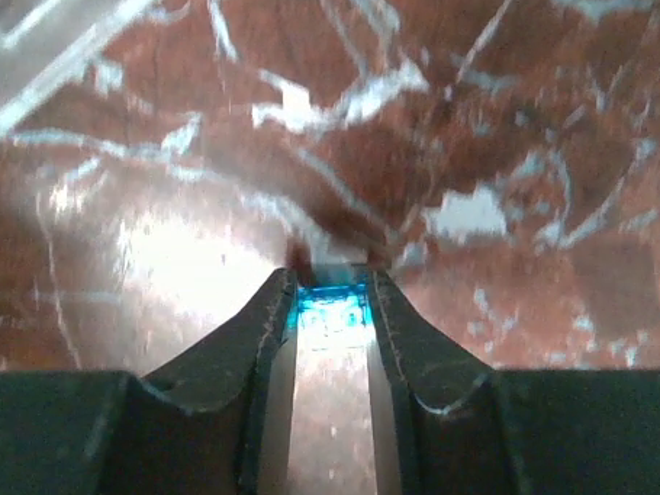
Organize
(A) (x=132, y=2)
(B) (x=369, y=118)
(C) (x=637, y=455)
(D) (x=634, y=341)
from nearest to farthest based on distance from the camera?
(C) (x=637, y=455), (A) (x=132, y=2), (B) (x=369, y=118), (D) (x=634, y=341)

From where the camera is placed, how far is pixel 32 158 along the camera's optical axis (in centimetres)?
14.8

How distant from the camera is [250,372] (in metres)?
0.082

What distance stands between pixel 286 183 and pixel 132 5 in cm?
5.5

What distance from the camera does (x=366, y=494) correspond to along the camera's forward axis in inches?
7.46

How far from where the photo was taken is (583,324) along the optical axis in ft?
0.512

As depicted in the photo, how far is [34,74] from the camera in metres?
0.119

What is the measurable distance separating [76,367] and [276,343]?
10.7cm

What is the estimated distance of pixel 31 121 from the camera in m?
0.144

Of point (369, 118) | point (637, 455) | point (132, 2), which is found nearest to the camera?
point (637, 455)

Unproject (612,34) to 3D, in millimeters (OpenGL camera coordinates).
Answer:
(63, 48, -123)

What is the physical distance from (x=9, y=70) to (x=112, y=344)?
8.5cm

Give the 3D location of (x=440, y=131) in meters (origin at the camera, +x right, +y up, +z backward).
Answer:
(0.027, 0.028, -0.136)

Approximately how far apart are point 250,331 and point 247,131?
0.192 ft

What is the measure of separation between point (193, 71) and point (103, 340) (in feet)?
0.282

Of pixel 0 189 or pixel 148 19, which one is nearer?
pixel 148 19

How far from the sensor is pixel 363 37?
12.8cm

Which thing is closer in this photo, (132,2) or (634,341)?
(132,2)

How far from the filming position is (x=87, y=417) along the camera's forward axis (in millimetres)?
34

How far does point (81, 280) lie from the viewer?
0.163m

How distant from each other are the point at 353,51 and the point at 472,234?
55 millimetres

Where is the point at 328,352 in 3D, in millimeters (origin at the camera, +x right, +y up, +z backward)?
(0, -30, -167)
